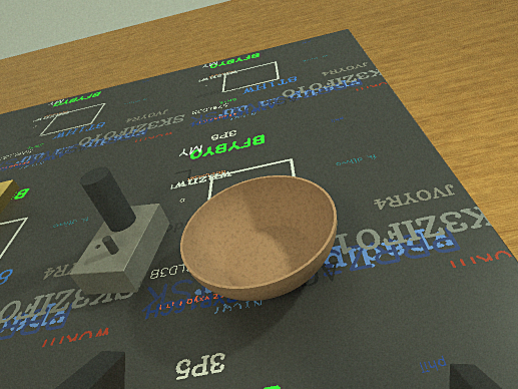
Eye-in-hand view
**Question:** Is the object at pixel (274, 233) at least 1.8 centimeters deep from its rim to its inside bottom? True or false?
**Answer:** true

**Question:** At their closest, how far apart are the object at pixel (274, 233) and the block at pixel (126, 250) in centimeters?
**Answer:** 5.1

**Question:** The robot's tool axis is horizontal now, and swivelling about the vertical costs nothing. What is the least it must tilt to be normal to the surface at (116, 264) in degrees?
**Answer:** 90

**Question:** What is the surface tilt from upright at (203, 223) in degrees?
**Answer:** 17

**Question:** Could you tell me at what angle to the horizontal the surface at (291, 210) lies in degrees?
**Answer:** 49

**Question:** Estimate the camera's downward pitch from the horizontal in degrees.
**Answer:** 36

